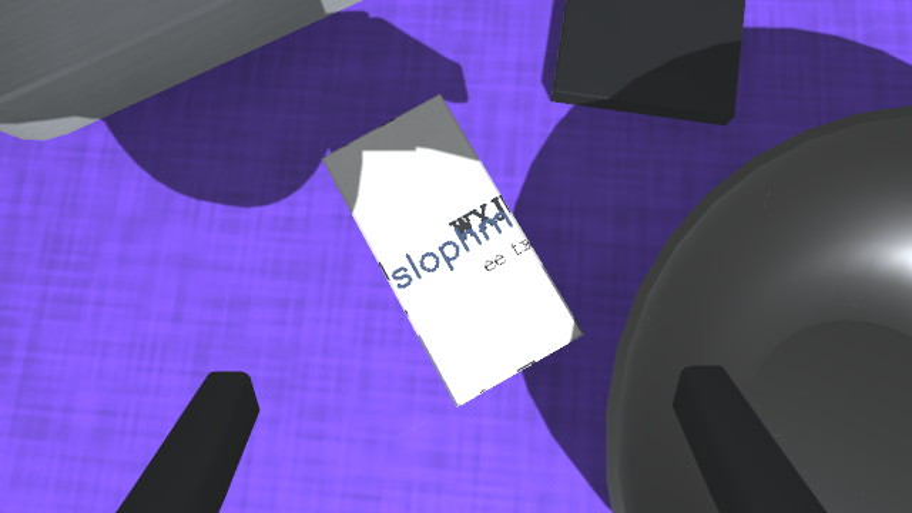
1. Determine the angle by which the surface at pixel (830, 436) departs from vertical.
90 degrees
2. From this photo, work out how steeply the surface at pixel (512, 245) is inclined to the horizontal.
0 degrees
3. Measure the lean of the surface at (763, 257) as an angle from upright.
52 degrees
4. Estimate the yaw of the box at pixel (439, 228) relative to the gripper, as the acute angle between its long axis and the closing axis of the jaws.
61 degrees
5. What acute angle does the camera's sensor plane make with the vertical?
80 degrees
